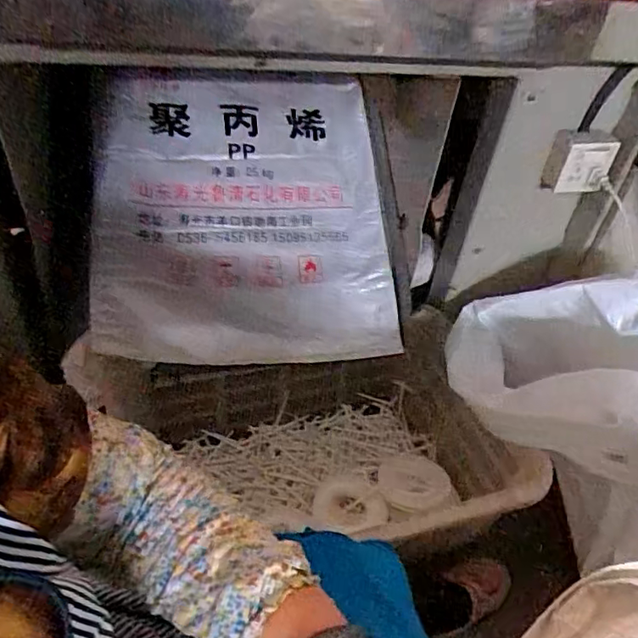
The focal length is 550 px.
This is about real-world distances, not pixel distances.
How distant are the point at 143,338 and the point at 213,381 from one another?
0.15m

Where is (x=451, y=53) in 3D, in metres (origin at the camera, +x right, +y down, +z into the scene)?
(0.175, -0.350, 0.727)

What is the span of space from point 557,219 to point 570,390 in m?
0.34

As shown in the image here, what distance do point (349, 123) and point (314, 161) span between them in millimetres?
124

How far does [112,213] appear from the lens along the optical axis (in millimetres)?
1015

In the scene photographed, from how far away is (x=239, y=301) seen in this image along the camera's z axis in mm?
1053

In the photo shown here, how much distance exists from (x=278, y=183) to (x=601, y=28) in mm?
632

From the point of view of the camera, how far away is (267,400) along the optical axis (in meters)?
1.07

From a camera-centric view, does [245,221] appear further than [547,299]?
Yes

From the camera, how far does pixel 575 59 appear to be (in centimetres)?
76.7

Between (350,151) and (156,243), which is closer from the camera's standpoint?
(156,243)

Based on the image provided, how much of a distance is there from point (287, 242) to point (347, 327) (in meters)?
0.21

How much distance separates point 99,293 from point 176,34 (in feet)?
1.58

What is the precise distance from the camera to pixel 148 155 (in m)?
1.07

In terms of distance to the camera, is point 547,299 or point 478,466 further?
point 478,466

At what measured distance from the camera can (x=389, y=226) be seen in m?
1.15

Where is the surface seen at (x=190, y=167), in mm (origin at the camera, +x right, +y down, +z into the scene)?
(-258, -304, 1103)

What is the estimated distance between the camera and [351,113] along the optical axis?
3.937ft

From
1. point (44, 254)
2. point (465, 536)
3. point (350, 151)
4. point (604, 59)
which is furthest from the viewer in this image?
point (350, 151)

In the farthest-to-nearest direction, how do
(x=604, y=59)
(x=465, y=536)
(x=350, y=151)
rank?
(x=350, y=151) → (x=465, y=536) → (x=604, y=59)

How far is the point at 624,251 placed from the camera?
0.96 meters

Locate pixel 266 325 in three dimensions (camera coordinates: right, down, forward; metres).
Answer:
(-0.098, 0.012, 1.037)

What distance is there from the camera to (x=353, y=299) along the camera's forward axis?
108.7 cm
